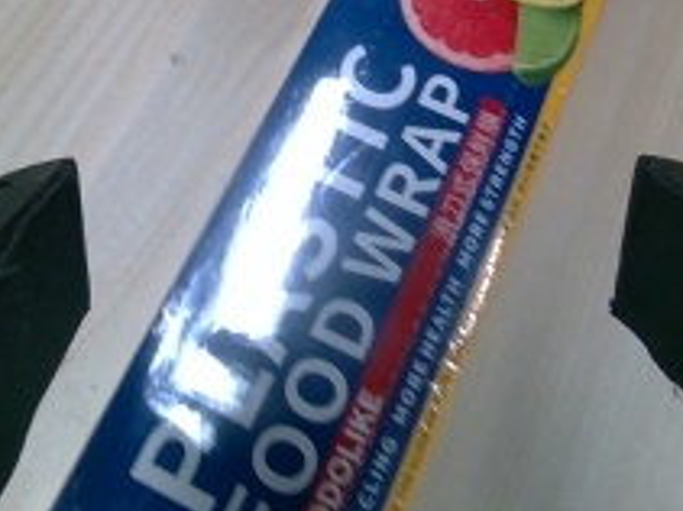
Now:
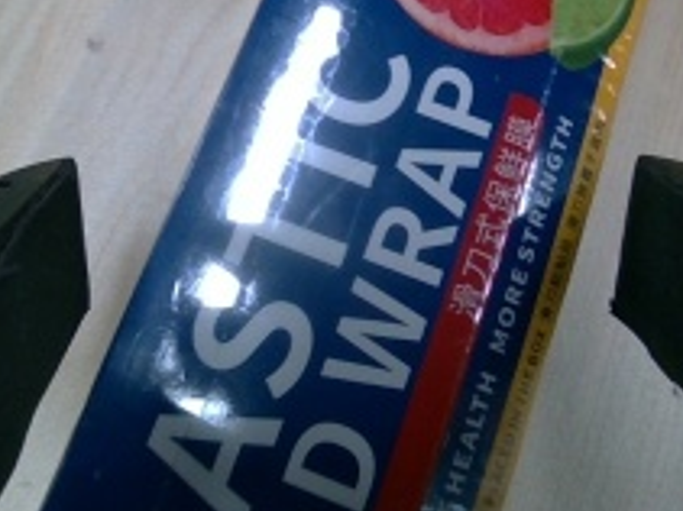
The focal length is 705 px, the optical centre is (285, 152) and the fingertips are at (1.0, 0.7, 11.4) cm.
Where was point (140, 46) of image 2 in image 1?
[210, 65]
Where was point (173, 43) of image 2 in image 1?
[235, 64]
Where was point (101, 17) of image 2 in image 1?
[182, 40]
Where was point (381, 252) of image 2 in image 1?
[387, 191]
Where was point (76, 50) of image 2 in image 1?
[161, 62]
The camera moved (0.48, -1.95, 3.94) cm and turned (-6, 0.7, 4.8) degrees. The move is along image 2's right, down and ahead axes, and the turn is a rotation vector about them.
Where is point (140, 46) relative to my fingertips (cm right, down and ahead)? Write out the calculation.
Match in image 1: (210, 65)
Lens distortion: small
Corrected for the turn = (210, 65) rotated by (6, -0.7, -4.8) degrees = (190, -4)
Parallax in x = 190 - 140 = 50 px
Pixels from centre = 190 - 285 = -95 px
Depth = (focal length * move right - pixels from centre * move ahead) / parallax = (705 * 0.48 - (-95) * 3.94) / 50 = (338.4 - (-374.3)) / 50 = 712.7 / 50 = 14.3 cm
Right of the camera = (x - centre x) * depth / focal length = (140 - 285) * 14.3 / 705 = -2.9 cm
Down from the camera = (y - centre y) * depth / focal length = (46 - 152) * 14.3 / 705 = -2.2 cm
Offset = (right, down, depth) - fingertips = (-2.9, -2.2, 14.3) - (1.0, 0.7, 11.4) = (-3.9, -2.9, 2.9) cm
Between the fingers? no
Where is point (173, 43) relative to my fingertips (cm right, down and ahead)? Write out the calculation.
Match in image 1: (235, 64)
Lens distortion: small
Corrected for the turn = (235, 64) rotated by (6, -0.7, -4.8) degrees = (215, -7)
Parallax in y = -7 - 43 = -50 px
Pixels from centre = -7 - 152 = -159 px
Depth = (focal length * move down - pixels from centre * move ahead) / parallax = (705 * (-1.95) - (-159) * 3.94) / (-50) = (-1374.75 - (-626.46)) / (-50) = -748.29 / (-50) = 15.0 cm
Right of the camera = (x - centre x) * depth / focal length = (173 - 285) * 15.0 / 705 = -2.4 cm
Down from the camera = (y - centre y) * depth / focal length = (43 - 152) * 15.0 / 705 = -2.3 cm
Offset = (right, down, depth) - fingertips = (-2.4, -2.3, 15.0) - (1.0, 0.7, 11.4) = (-3.4, -3.0, 3.6) cm
Between the fingers? no
